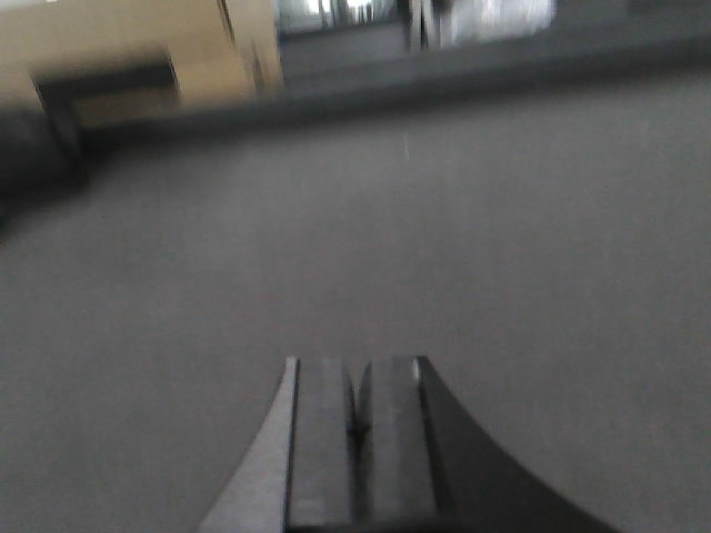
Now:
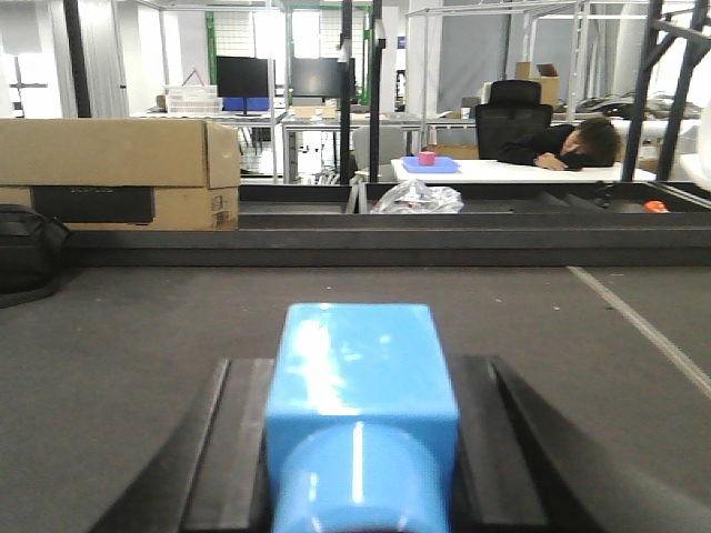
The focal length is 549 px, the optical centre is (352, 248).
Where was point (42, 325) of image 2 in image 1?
[79, 241]
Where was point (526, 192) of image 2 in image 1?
out of view
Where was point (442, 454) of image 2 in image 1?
moved
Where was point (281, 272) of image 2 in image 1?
[344, 136]
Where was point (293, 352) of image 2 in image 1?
moved
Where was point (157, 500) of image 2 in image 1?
on the gripper
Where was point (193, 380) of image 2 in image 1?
[255, 304]
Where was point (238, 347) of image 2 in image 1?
[304, 250]
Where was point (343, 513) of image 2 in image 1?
out of view
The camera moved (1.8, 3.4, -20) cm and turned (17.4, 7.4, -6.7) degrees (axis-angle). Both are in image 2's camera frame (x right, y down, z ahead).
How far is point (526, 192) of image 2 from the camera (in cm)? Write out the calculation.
Same point in image 1: out of view, so can't triangulate
Estimated depth ≈ 204.4 cm
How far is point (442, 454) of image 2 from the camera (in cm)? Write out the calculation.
Same point in image 1: it moved, so can't triangulate
Estimated depth ≈ 7.9 cm
